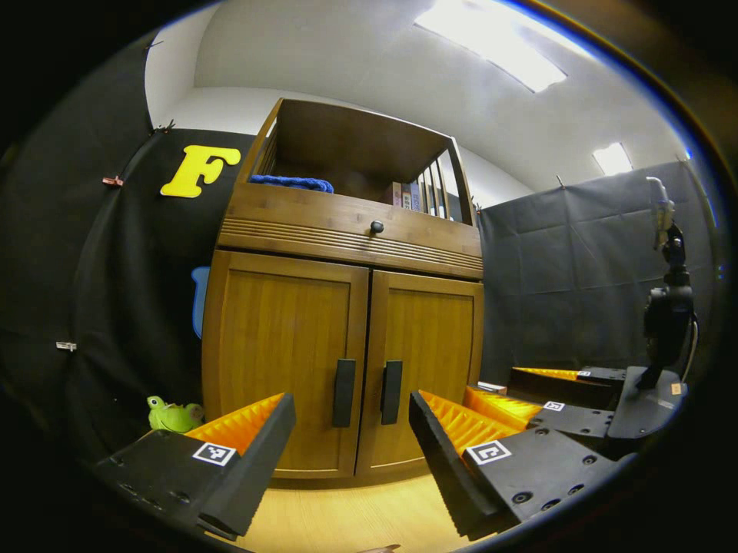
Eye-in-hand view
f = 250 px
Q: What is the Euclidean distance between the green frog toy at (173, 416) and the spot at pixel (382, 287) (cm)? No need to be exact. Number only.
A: 53
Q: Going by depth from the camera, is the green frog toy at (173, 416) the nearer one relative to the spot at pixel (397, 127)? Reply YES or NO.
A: YES
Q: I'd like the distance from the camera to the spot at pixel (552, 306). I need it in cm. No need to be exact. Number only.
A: 95
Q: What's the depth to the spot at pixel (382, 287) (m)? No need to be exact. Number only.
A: 0.43
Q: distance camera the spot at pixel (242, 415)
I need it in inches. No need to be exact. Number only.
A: 4
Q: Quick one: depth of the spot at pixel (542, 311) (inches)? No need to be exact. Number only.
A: 39
